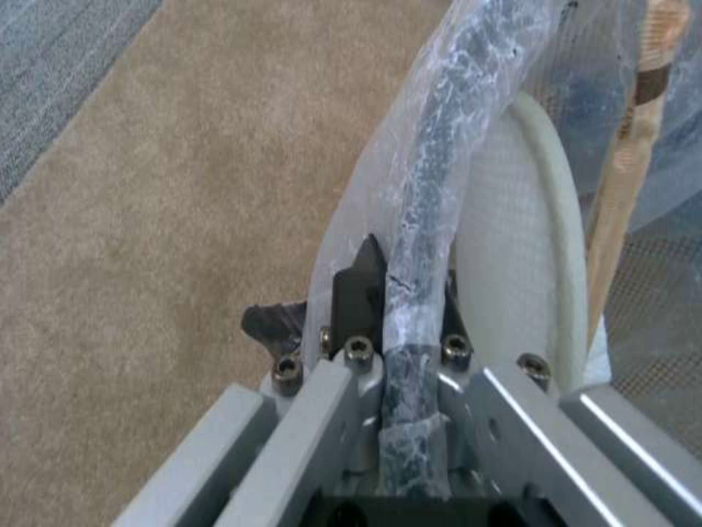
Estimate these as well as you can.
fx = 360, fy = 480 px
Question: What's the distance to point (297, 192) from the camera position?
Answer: 48.3cm, roughly.

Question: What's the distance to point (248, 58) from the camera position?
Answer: 58.4cm, roughly.

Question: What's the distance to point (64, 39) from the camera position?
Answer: 54.2cm, roughly.

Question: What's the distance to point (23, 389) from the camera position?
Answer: 33.3cm, roughly.

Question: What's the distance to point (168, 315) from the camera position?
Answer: 38.4cm, roughly.

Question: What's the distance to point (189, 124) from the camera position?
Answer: 50.2cm, roughly.

